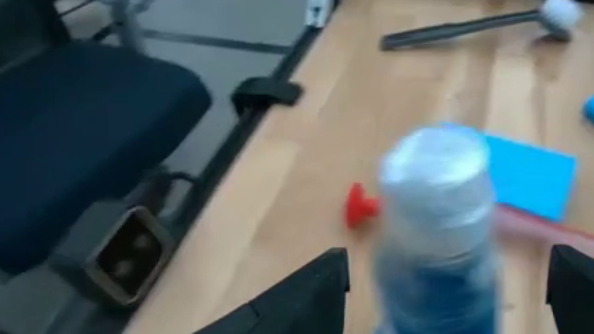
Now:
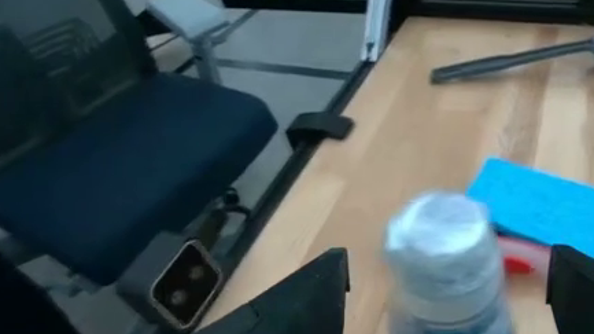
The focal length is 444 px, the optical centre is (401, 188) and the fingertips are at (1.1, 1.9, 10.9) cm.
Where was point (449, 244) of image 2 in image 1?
[452, 172]
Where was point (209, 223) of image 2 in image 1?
[152, 190]
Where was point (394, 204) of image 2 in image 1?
[352, 168]
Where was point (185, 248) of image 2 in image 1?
[129, 215]
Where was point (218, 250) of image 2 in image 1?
[164, 219]
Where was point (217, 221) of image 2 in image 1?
[161, 189]
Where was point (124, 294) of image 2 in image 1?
[60, 269]
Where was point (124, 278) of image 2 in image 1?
[55, 254]
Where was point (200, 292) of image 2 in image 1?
[147, 262]
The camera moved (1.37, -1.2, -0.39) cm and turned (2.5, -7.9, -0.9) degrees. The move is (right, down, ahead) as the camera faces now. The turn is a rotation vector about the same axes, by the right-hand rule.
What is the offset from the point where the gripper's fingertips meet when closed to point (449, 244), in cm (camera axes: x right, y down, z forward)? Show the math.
In image 1: (452, 172)
Lens distortion: small
Corrected for the turn = (452, 172) rotated by (-2.5, 7.9, 0.9) degrees = (515, 193)
Disparity in x = 515 - 449 = 66 px
Pixels from centre = 515 - 401 = 114 px
Depth = (focal length × move right - pixels from centre × move ahead) / disparity = (444 × 1.37 - 114 × (-0.39)) / 66 = (608.28 - (-44.46)) / 66 = 652.74 / 66 = 9.9 cm
Right of the camera = (x - centre x) × depth / focal length = (449 - 401) × 9.9 / 444 = 1.1 cm
Down from the camera = (y - centre y) × depth / focal length = (244 - 188) × 9.9 / 444 = 1.2 cm
Offset = (right, down, depth) - fingertips = (1.1, 1.2, 9.9) - (1.1, 1.9, 10.9) = (0.0, -0.7, -1.0) cm
Between the fingers? yes
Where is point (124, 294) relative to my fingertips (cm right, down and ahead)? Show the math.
In image 1: (60, 269)
Lens distortion: small
Corrected for the turn = (60, 269) rotated by (-2.5, 7.9, 0.9) degrees = (145, 277)
Disparity in x = 145 - 124 = 21 px
Pixels from centre = 145 - 401 = -256 px
Depth = (focal length × move right - pixels from centre × move ahead) / disparity = (444 × 1.37 - (-256) × (-0.39)) / 21 = (608.28 - 99.84) / 21 = 508.44 / 21 = 24.2 cm
Right of the camera ≈ -15.3 cm
Down from the camera ≈ 5.9 cm
Offset = (right, down, depth) - fingertips = (-15.3, 5.9, 24.2) - (1.1, 1.9, 10.9) = (-16.4, 4.0, 13.3) cm
Between the fingers? no
